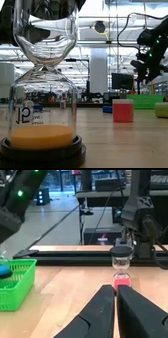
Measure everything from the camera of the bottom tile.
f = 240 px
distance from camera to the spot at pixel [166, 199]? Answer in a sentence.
The camera is 0.937 m from the spot at pixel [166, 199].
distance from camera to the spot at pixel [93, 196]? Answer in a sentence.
The camera is 1.082 m from the spot at pixel [93, 196].
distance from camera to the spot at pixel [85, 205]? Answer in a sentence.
The camera is 1.144 m from the spot at pixel [85, 205].
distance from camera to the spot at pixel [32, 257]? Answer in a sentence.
The camera is 0.727 m from the spot at pixel [32, 257].
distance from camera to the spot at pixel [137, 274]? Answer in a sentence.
The camera is 0.608 m from the spot at pixel [137, 274].
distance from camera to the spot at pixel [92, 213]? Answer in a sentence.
The camera is 1.235 m from the spot at pixel [92, 213].
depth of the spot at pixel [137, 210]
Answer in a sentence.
The spot at pixel [137, 210] sits about 0.607 m away.
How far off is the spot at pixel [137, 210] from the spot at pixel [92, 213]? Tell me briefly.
Roughly 0.642 m in a straight line.
